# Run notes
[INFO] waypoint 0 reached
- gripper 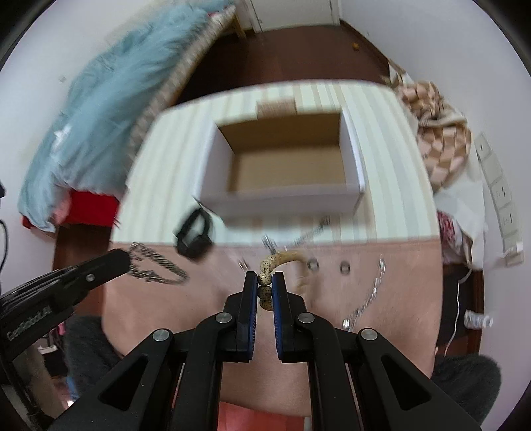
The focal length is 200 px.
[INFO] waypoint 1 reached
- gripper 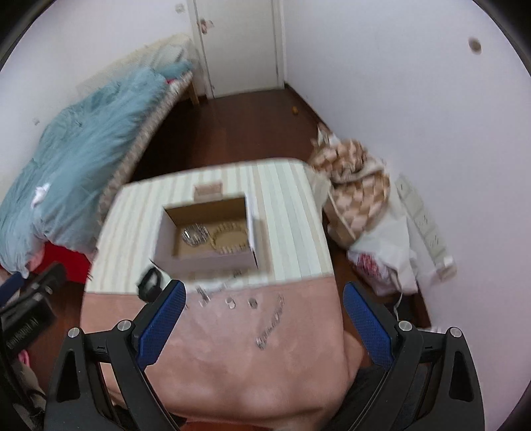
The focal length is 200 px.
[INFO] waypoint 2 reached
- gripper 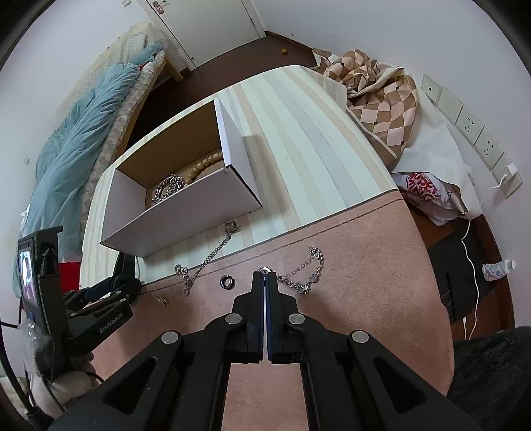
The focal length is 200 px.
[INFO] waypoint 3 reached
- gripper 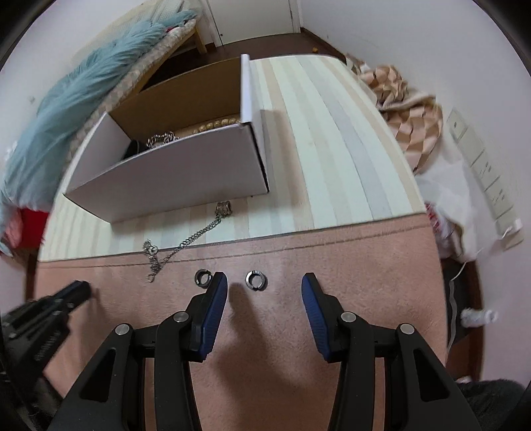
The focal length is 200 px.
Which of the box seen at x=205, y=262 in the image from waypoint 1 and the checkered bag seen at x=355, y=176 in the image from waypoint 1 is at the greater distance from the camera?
Probably the checkered bag.

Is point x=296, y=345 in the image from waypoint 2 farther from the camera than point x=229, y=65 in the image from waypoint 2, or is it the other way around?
It's point x=229, y=65 in the image from waypoint 2.

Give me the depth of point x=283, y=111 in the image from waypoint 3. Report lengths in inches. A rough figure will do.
It's roughly 8 inches from the lens.

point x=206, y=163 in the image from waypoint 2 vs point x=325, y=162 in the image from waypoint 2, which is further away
I'd go with point x=206, y=163 in the image from waypoint 2.

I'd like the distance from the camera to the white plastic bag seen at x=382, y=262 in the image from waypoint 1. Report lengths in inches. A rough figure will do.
Maybe 24 inches.

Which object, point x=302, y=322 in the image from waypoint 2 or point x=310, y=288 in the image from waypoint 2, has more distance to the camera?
Point x=310, y=288 in the image from waypoint 2, it's more distant.

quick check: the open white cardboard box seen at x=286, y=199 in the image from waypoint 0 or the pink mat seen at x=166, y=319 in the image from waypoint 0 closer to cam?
The open white cardboard box is nearer the lens.

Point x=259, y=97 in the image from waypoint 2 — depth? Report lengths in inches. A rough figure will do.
Roughly 11 inches.

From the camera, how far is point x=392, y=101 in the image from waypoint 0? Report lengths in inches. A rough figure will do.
11 inches.

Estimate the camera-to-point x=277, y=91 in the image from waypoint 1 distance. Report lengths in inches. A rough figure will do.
80 inches.

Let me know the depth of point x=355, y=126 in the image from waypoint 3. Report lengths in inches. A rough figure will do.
Roughly 7 inches from the viewpoint.

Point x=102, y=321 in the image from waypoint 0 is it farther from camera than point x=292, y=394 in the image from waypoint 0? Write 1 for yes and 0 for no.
1

